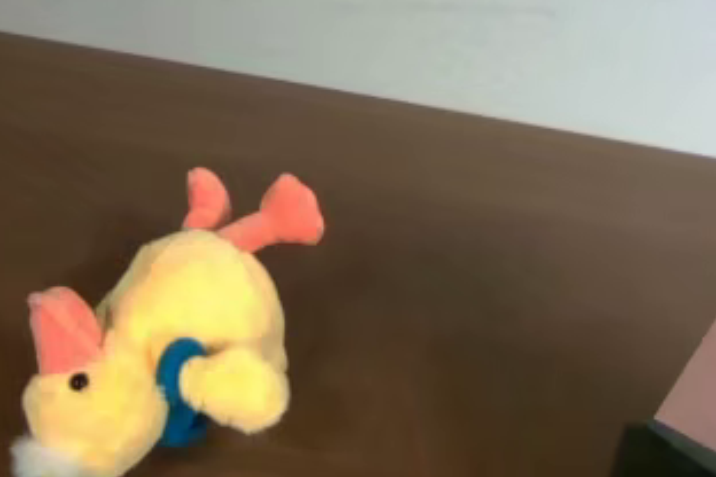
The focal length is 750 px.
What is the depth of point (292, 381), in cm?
33.1
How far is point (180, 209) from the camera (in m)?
0.43
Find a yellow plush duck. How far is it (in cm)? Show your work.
Location: (161, 361)
Edges: (30, 321), (284, 348)
Size in pixels = √((284 - 30)² + (348 - 321)²) = 255 px
Physical size ≈ 9.6 cm
Distance from the camera = focal length × physical size / size in pixels = 750 × 9.6 / 255 = 28.2 cm
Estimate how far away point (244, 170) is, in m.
0.48
